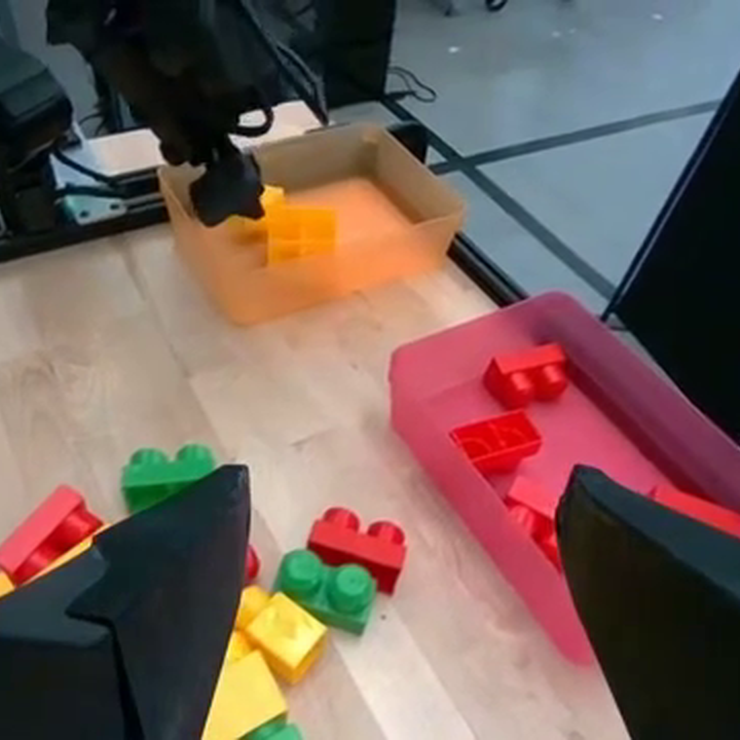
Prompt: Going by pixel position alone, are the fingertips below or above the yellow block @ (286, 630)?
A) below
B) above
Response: B)

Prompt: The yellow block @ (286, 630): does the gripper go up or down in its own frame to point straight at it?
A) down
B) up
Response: A)

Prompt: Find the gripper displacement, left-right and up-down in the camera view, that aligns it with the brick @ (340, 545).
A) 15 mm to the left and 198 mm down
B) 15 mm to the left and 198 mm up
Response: A)

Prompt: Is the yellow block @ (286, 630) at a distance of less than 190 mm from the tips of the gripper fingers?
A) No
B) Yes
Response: A)

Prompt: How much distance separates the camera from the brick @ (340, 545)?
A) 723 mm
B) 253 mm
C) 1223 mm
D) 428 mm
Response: D)

